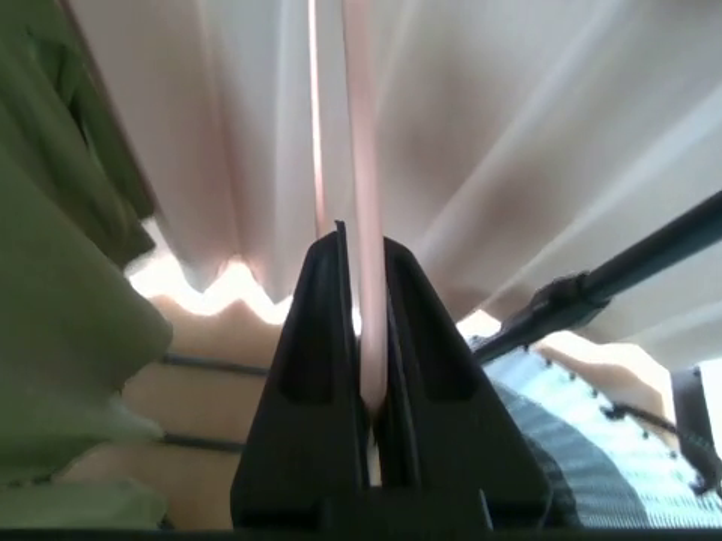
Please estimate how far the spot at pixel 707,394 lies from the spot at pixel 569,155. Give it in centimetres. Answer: 79.9 cm.
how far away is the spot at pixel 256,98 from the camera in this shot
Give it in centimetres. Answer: 55.4 cm.
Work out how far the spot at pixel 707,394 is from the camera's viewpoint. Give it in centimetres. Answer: 109.2 cm.
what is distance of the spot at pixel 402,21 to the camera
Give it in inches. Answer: 17.8 in.
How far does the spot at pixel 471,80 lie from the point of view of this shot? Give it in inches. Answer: 20.1 in.
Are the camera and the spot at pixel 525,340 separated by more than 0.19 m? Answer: Yes.
